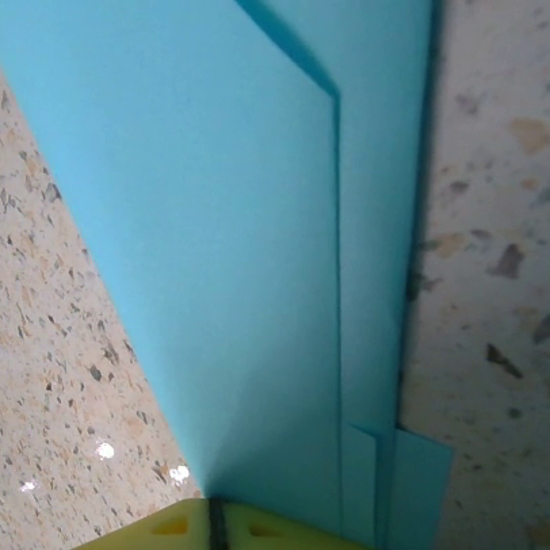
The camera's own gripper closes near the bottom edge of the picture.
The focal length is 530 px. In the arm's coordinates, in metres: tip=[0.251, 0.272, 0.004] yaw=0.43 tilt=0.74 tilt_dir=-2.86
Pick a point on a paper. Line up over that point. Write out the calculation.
Paper: at (239, 244)
Spot straight below the gripper: (226, 523)
Offset right in the image ≈ 0.006 m
Offset up in the image ≈ 0.051 m
Image right, in the arm's axes = (cos(yaw), sin(yaw)) = (cos(0.43), sin(0.43)) = (0.909, 0.417)
Image up, in the arm's axes = (-sin(yaw), cos(yaw)) = (-0.417, 0.909)
Move = offset right × image right + offset up × image up = 0.006 × (0.909, 0.417) + 0.051 × (-0.417, 0.909) = (-0.016, 0.049) m
Target = tip + move = (0.251, 0.272) + (-0.016, 0.049) = (0.235, 0.321) m
Distance to move = √((-0.016)² + 0.049²) = 0.052 m
Lined up already (within 0.02 m)? 0.052 ≥ 0.02, so no
